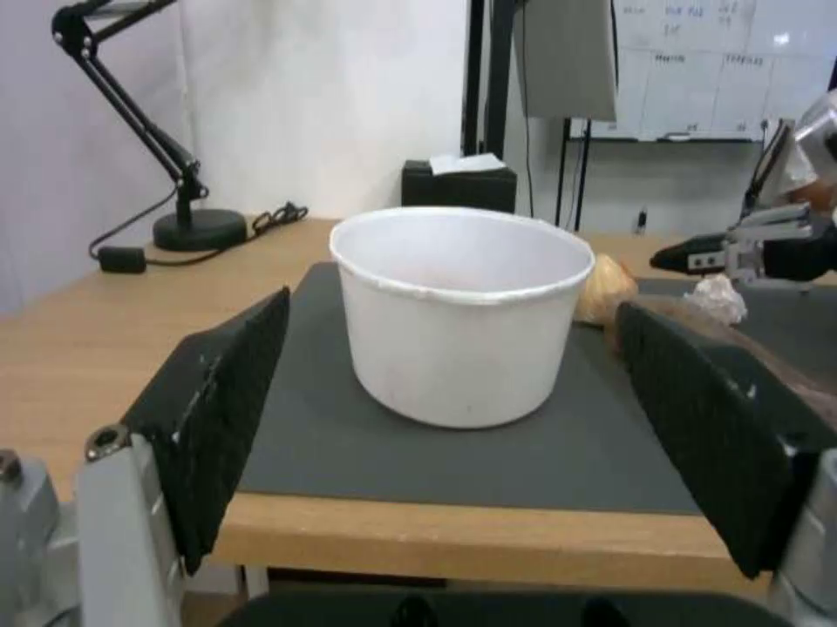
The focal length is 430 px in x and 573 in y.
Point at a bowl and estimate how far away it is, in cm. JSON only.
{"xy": [462, 313], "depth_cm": 27.9}
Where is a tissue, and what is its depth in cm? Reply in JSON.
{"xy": [717, 299], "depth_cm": 49.3}
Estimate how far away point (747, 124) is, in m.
2.753
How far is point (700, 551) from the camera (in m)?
0.249
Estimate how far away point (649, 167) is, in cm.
294.9
